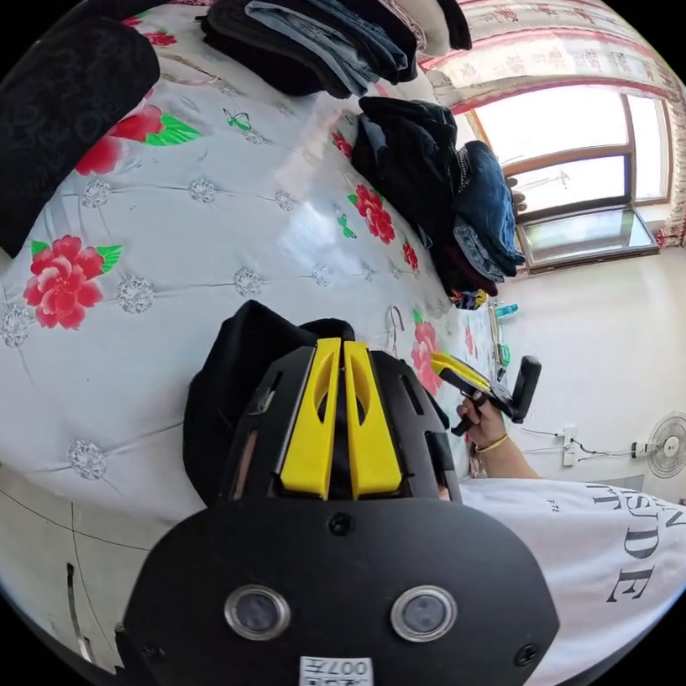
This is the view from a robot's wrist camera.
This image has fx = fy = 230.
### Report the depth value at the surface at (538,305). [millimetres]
2061

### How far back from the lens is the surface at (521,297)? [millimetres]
2226

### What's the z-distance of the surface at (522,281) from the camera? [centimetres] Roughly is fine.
223

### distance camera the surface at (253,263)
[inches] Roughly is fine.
11

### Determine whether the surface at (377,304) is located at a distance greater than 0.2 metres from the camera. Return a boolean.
True

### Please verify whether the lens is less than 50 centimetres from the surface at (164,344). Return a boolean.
True

